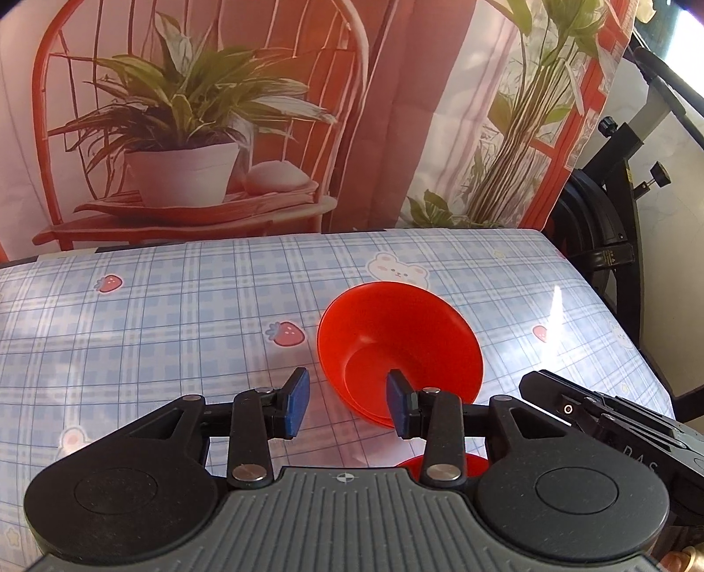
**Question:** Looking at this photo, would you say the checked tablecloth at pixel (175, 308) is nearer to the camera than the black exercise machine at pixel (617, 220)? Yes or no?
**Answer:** Yes

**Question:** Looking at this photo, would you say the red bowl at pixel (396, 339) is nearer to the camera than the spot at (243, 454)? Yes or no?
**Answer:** No

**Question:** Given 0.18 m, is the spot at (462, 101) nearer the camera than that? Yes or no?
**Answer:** No

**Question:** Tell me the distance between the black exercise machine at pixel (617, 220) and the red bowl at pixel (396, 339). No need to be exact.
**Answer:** 67 cm

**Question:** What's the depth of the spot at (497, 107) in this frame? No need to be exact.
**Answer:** 41 cm

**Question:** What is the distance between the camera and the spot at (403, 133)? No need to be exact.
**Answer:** 42 cm

